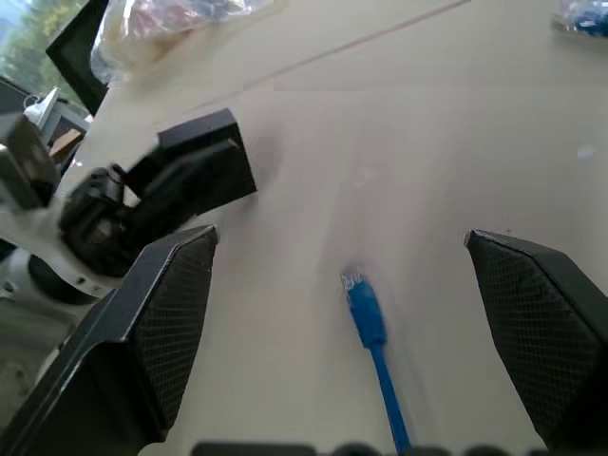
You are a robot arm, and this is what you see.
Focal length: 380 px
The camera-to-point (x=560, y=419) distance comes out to 0.064 m.
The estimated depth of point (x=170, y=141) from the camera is 0.213 m.
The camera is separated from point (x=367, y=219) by 0.181 m.
